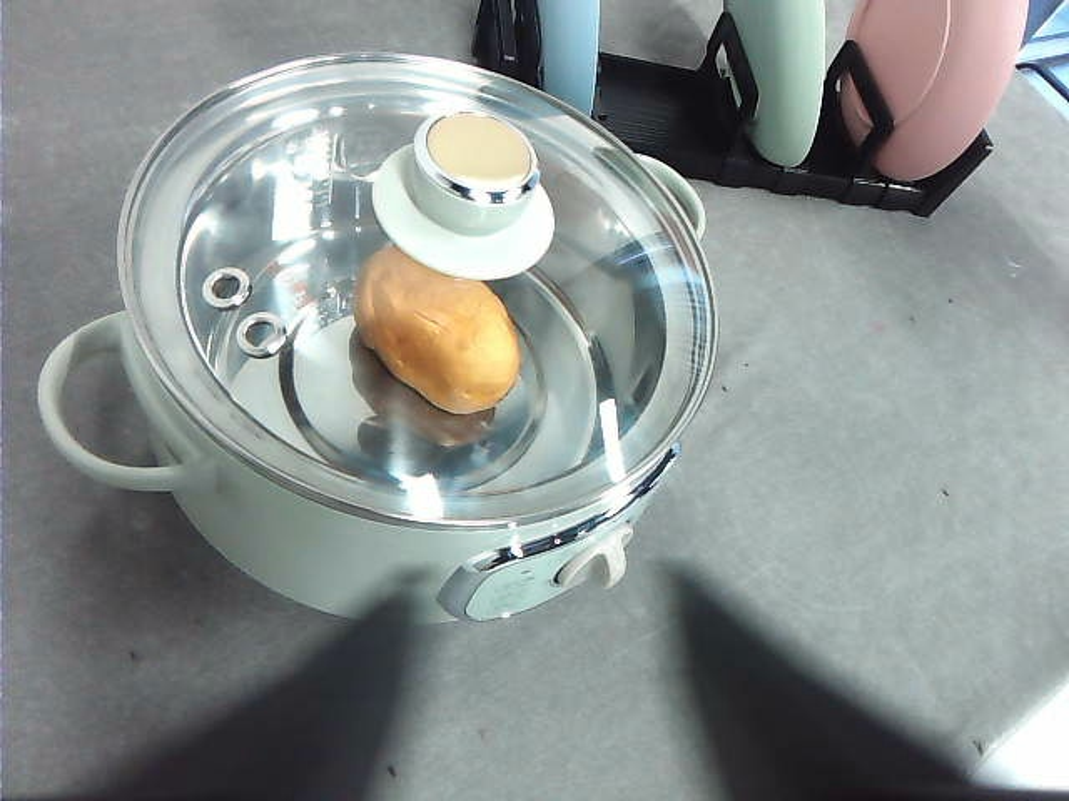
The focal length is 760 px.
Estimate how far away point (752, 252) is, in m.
0.590
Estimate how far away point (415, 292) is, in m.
0.347
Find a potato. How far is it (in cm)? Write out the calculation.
Position in the image: (440, 329)
Edge pixels: (357, 302), (519, 369)
Size in pixels = sqrt((519 - 357)^2 + (369 - 302)^2) = 175 px
True size ≈ 8.2 cm
Distance = focal length * true size / size in pixels = 760 * 8.2 / 175 = 35.6 cm
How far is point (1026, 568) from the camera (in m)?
0.502
